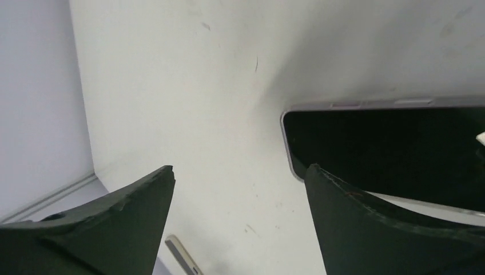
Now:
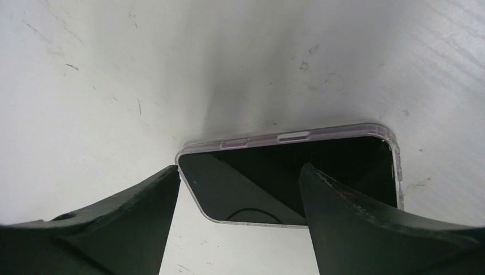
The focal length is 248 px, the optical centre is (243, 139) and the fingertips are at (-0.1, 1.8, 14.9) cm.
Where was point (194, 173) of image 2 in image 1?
[296, 130]
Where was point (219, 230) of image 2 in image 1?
[302, 193]
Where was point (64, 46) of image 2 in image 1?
[204, 7]
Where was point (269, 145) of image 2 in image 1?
[384, 108]
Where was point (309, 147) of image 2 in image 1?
[420, 115]
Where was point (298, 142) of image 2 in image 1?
[416, 108]
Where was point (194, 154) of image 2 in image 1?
[301, 112]
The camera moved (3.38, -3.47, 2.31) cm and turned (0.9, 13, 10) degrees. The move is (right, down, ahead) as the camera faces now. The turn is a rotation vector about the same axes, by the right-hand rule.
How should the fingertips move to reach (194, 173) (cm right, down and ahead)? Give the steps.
Same point in image 1: (296, 130)
Lens distortion: small
Without the rotation = (296, 130) rotated by (-0.9, -13, -10) degrees = (237, 130)
Disparity in x = 237 − 194 = 43 px
Pixels from centre = 237 − 243 = -6 px
Depth = (focal length × move right − pixels from centre × move ahead) / disparity = (248 × 3.38 − (-6) × 2.31) / 43 = (838.24 − (-13.86)) / 43 = 852.1 / 43 = 19.8 cm
Right of the camera = (x − centre x) × depth / focal length = (194 − 243) × 19.8 / 248 = -3.9 cm
Down from the camera = (y − centre y) × depth / focal length = (173 − 139) × 19.8 / 248 = 2.7 cm
From the fingertips = (right, down, depth) − fingertips = (-3.9, 2.7, 19.8) − (-0.1, 1.8, 14.9) = (-3.8, 0.9, 4.9) cm
If I closed now, would that point be between the fingertips? no
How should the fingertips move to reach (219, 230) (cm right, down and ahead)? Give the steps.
Same point in image 1: (302, 193)
Lens distortion: small
Without the rotation = (302, 193) rotated by (-0.9, -13, -10) degrees = (254, 189)
Disparity in y = 189 − 230 = -41 px
Pixels from centre = 189 − 139 = 50 px
Depth = (focal length × move down − pixels from centre × move ahead) / disparity = (248 × (-3.47) − 50 × 2.31) / (-41) = (-860.56 − 115.5) / (-41) = -976.06 / (-41) = 23.8 cm
Right of the camera = (x − centre x) × depth / focal length = (219 − 243) × 23.8 / 248 = -2.3 cm
Down from the camera = (y − centre y) × depth / focal length = (230 − 139) × 23.8 / 248 = 8.7 cm
From the fingertips = (right, down, depth) − fingertips = (-2.3, 8.7, 23.8) − (-0.1, 1.8, 14.9) = (-2.2, 6.9, 8.9) cm
If I closed now, would that point be between the fingertips? no
